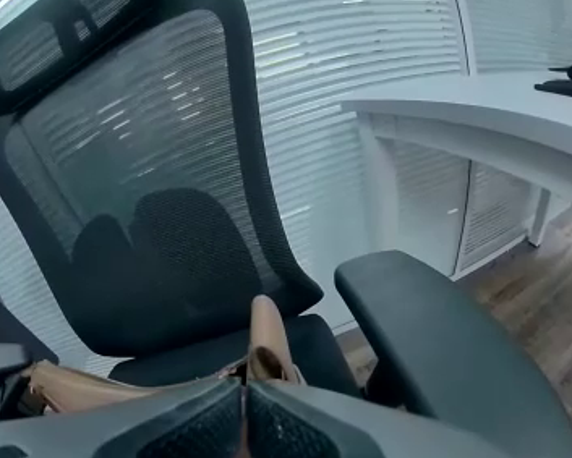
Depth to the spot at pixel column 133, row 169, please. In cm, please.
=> The camera is 31.1 centimetres from the spot at pixel column 133, row 169.
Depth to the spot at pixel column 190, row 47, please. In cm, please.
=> The camera is 28.0 centimetres from the spot at pixel column 190, row 47.
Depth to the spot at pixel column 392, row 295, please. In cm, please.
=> The camera is 18.8 centimetres from the spot at pixel column 392, row 295.
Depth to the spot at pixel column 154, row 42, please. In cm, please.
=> The camera is 27.3 centimetres from the spot at pixel column 154, row 42.
